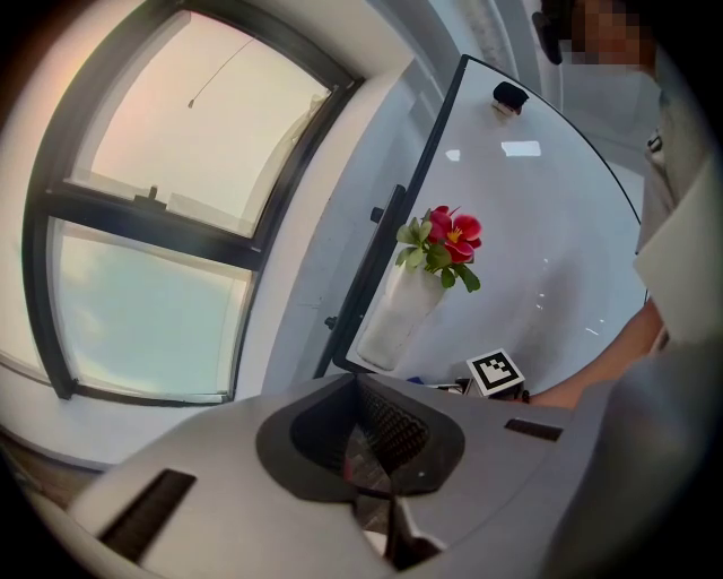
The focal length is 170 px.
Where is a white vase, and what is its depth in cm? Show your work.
Position in the image: (412, 292)
Edge pixels: (378, 303), (417, 329)
Apparent size = √((417 - 378)² + (329 - 303)²) = 47 px
Physical size ≈ 6.1 cm
Distance from the camera = focal length × physical size / apparent size = 170 × 6.1 / 47 = 22.1 cm
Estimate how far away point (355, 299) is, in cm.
27.4
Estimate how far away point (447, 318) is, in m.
0.27
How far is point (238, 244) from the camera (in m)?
0.50
